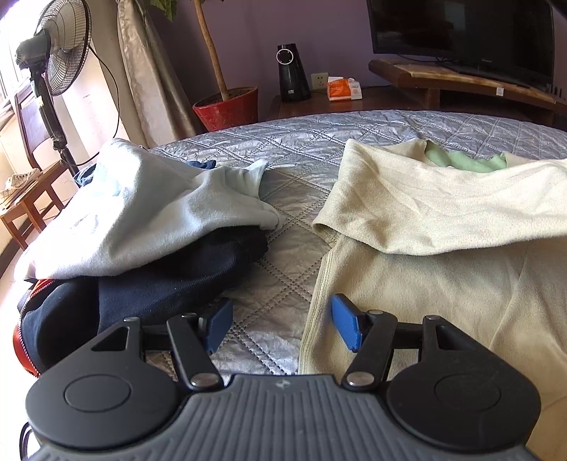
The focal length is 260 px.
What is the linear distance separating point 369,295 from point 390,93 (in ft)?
3.66

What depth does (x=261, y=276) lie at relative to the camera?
0.652 feet

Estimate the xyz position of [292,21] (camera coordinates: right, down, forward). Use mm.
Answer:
(50, -1021, 913)

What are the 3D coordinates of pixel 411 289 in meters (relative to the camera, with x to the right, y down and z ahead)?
(0.087, 0.033, 0.158)

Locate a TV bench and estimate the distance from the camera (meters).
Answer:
(461, 78), 0.659 meters

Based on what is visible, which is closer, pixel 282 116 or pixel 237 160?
pixel 237 160

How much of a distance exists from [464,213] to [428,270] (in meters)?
0.06

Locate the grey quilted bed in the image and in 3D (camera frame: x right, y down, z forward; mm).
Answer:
(305, 142), at (34, -138, 354)

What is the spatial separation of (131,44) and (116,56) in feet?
0.28

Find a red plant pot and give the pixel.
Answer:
(227,110)

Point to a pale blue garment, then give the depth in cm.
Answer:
[142, 213], 17.9 cm

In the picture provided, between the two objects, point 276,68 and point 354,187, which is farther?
point 276,68

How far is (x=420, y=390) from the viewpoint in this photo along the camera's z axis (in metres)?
0.05

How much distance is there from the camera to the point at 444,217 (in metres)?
0.18

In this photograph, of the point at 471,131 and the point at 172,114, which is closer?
the point at 471,131

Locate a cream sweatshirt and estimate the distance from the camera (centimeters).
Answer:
(443, 255), 16.6 centimeters

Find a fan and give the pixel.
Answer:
[53,67]

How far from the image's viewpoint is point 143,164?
192 mm

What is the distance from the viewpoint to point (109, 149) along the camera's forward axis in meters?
0.22

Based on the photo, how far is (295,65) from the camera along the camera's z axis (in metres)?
0.89

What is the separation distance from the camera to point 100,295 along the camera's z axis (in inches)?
6.16

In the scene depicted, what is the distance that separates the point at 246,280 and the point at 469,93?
1162 mm

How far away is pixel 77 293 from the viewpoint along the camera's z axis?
0.512 ft
